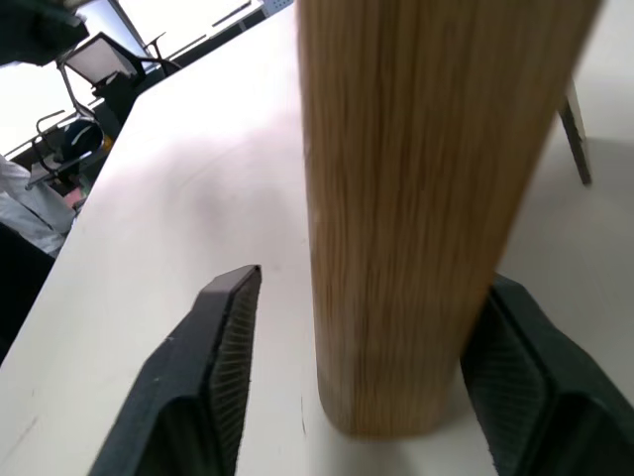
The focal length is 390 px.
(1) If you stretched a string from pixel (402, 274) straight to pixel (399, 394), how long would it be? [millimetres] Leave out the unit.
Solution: 35
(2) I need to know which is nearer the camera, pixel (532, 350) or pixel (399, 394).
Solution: pixel (532, 350)
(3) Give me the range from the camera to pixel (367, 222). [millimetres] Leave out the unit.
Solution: 63
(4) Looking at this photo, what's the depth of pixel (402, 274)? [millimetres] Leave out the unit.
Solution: 67
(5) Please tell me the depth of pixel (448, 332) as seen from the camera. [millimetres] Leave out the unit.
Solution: 74
